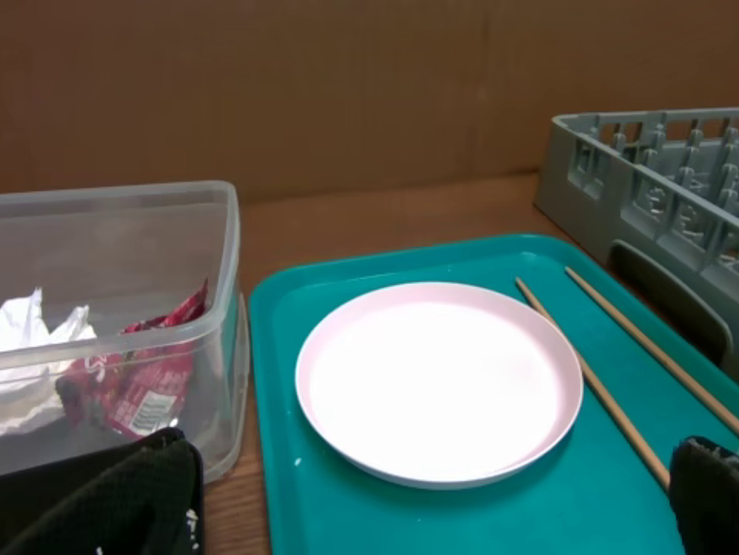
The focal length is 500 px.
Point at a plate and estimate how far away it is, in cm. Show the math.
Pixel: (441, 383)
Opposite edges: (296, 385), (582, 385)
Apparent size = 582 - 296 = 286 px
Real size ~ 18.4 cm
Depth = focal length * real size / apparent size = 500 * 18.4 / 286 = 32.2 cm
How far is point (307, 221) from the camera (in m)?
0.553
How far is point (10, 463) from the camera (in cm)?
23.3
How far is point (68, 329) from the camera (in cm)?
30.7
